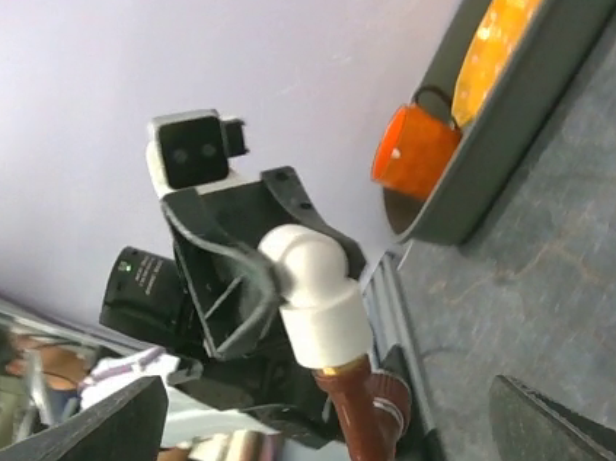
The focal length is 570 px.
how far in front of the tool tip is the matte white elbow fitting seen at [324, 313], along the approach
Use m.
0.076
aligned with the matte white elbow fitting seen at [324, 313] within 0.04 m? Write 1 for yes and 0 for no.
0
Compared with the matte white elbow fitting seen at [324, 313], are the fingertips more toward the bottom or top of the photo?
bottom
